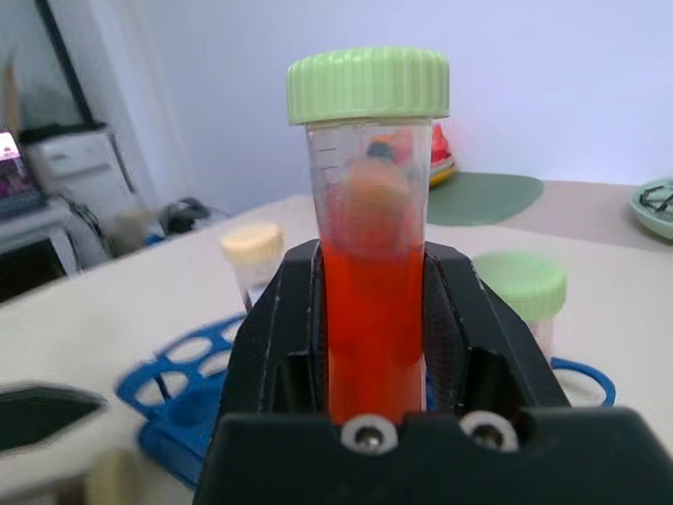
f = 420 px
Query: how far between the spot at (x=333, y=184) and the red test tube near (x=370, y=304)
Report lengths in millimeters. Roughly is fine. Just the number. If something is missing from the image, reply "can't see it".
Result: 26
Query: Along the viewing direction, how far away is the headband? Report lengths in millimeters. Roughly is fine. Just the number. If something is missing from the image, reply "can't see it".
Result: can't see it
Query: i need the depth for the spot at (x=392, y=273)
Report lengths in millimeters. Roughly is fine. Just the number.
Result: 86
